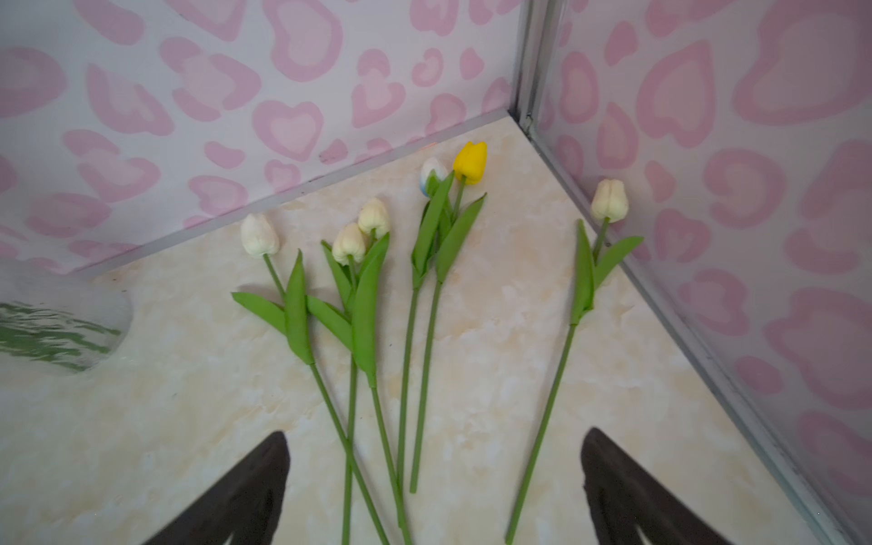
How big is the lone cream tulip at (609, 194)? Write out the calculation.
Real size ~ 4.3 cm
Edge pixels: (609, 179), (609, 222)
Size in the image = 222 - 179 = 43 px
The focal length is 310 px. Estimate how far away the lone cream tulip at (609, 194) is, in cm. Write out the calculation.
Distance from the camera = focal length * real size / size in the image = 310 * 4.3 / 43 = 31.0 cm
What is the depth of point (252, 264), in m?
0.34
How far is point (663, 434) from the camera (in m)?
0.24
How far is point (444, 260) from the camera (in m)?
0.31
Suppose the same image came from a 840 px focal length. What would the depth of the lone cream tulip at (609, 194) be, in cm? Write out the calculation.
Distance from the camera = focal length * real size / size in the image = 840 * 4.3 / 43 = 84.0 cm
